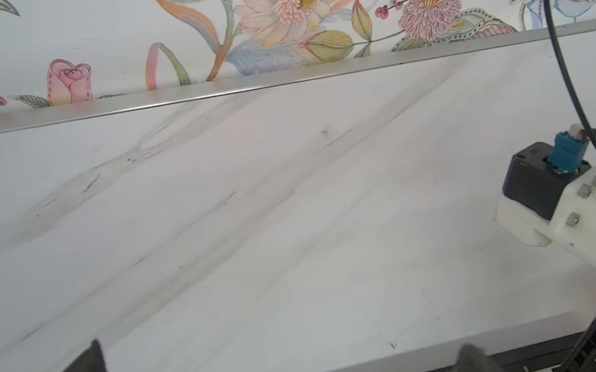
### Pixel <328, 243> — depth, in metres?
0.365

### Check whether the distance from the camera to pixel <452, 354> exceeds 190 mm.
yes

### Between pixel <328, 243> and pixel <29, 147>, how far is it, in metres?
0.309

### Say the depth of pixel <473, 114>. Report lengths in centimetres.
46.1

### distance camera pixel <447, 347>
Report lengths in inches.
12.8

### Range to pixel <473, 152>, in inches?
17.0

